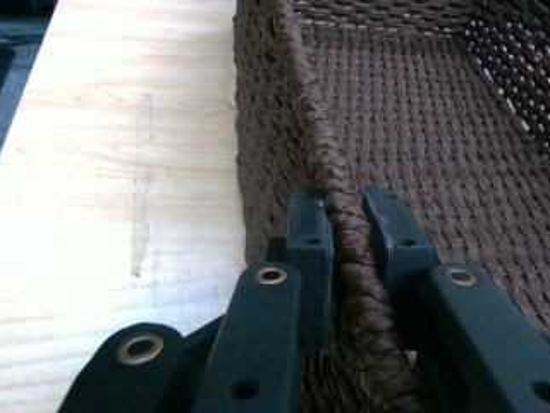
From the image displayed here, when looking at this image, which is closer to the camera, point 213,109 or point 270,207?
point 270,207

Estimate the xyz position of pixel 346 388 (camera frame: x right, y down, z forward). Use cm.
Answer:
(1.5, 3.9, 7.9)

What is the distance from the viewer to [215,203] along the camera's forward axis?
0.792ft

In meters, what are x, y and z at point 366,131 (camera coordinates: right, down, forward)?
(0.070, -0.057, 0.280)

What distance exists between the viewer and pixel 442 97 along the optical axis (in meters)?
0.318

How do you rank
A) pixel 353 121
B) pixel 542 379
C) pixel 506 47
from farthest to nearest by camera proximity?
pixel 506 47 > pixel 353 121 > pixel 542 379

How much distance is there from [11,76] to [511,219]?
1.490 metres

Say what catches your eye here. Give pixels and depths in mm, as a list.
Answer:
- basket (461, 129): 294 mm

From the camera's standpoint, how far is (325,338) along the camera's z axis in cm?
7.9

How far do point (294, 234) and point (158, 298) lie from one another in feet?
0.457

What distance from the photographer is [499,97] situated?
0.328 metres

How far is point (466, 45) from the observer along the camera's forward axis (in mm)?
376

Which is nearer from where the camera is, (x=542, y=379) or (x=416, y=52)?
(x=542, y=379)

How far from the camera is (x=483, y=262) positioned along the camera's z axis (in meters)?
0.220

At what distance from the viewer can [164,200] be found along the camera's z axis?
0.781 feet

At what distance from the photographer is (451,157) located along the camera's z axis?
27.4cm

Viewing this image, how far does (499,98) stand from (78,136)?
348 millimetres

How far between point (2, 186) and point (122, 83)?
0.119 m
